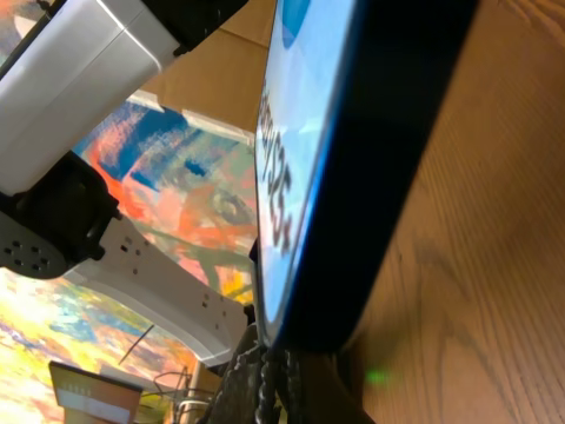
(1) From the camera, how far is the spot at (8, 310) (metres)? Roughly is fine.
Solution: 1.51
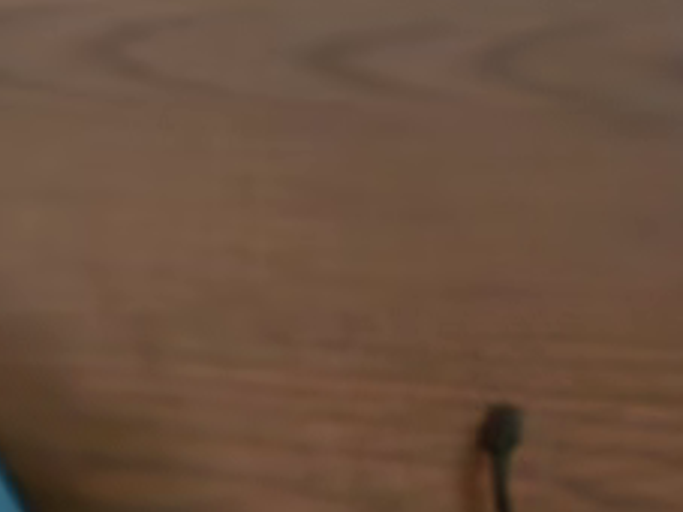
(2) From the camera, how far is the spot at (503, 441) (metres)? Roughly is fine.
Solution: 0.37
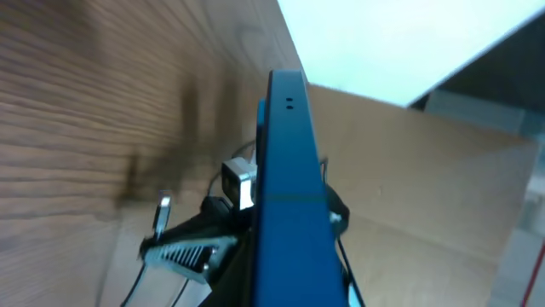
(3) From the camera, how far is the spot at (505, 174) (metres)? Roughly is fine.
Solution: 0.87
